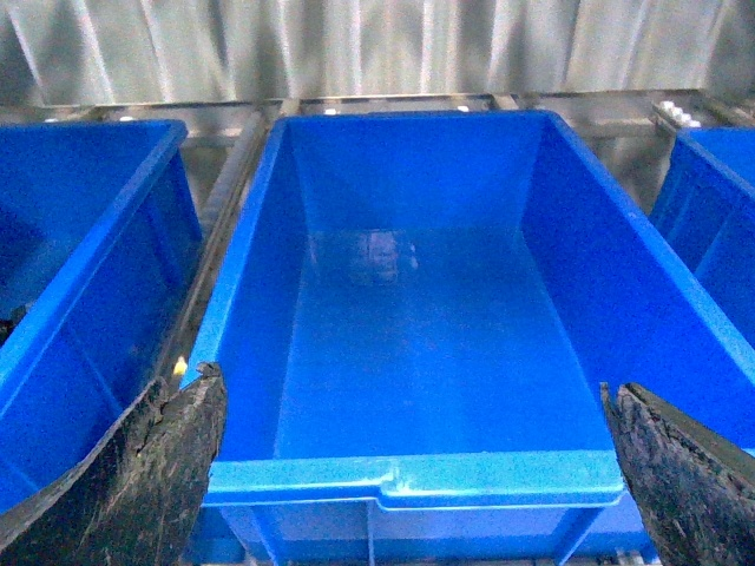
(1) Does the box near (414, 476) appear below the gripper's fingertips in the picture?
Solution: Yes.
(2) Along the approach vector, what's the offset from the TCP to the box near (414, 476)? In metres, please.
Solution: I'd say 0.073 m.
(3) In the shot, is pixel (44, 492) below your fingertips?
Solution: Yes.
